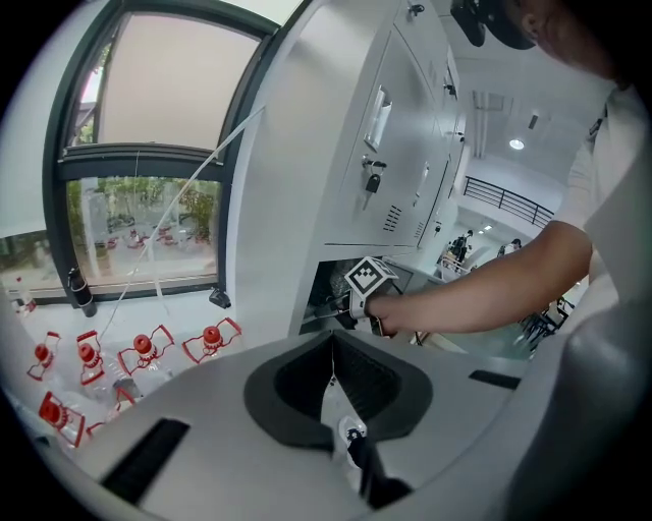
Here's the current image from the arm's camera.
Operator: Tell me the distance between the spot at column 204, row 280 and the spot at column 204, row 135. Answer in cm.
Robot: Estimated: 78.6 centimetres.
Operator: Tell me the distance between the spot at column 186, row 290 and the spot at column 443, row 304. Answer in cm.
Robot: Estimated: 113.2 centimetres.
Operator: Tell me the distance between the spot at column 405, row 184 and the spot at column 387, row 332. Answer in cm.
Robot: Estimated: 34.8 centimetres.
